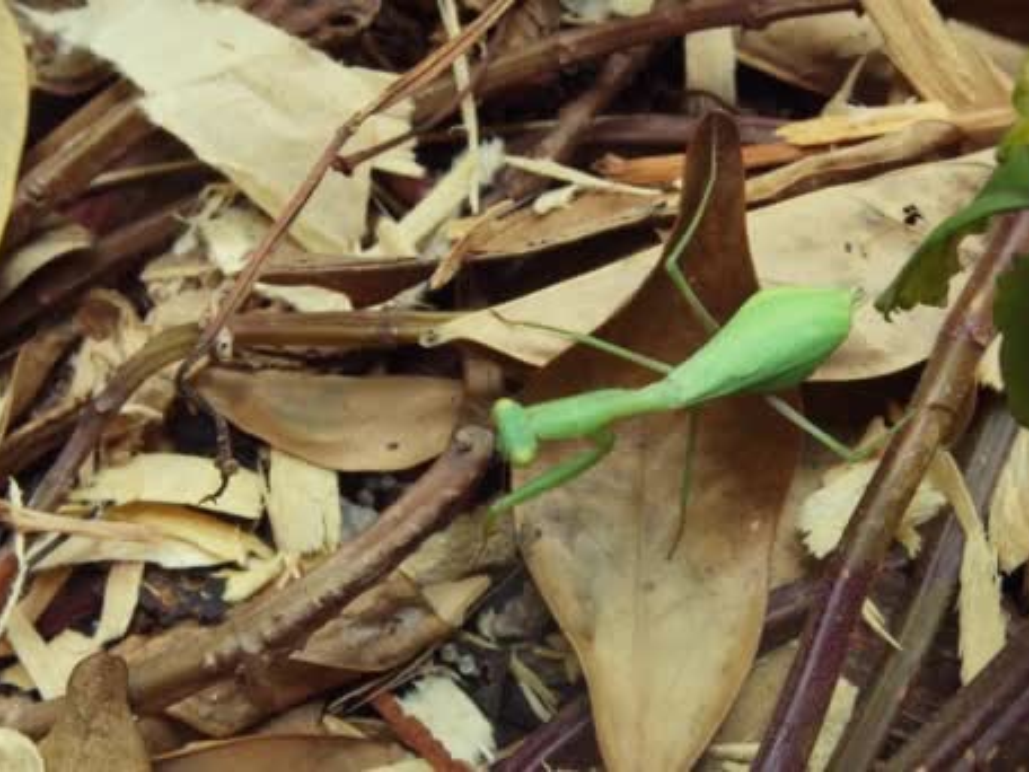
Tell me how far into the scene the thin twig at <303, 594> sits, measured from the camera. (in inches) Leave out the unit. 12.8
What's the distance from my viewpoint to the green praying mantis? (in inches) Leave out the unit. 13.0
what depth is the yellow dried leaf at <772, 262> at
(in inches) Leave out the unit. 14.2
quick check: point <646, 594> or point <136, 16> closer to cam? point <646, 594>
